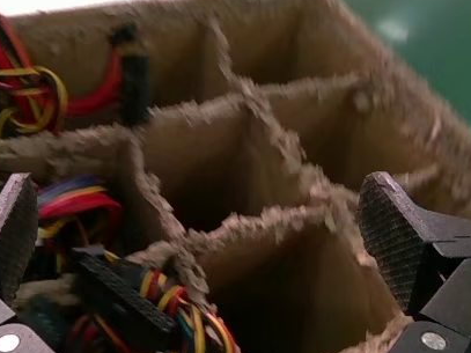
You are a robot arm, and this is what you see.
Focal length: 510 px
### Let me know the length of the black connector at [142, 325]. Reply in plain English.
It's about 5.4 cm long.

